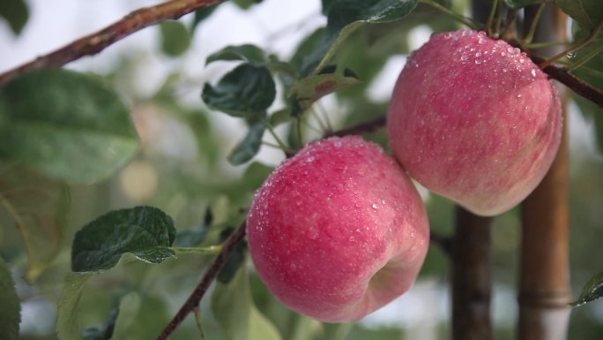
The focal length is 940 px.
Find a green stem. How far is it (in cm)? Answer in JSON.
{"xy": [197, 249], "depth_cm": 42.0}
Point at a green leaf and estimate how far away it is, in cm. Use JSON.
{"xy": [123, 238], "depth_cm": 41.3}
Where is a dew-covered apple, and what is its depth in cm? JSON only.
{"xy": [338, 230], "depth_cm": 39.5}
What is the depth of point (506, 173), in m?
0.410
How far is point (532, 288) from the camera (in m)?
0.501
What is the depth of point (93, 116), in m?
0.318
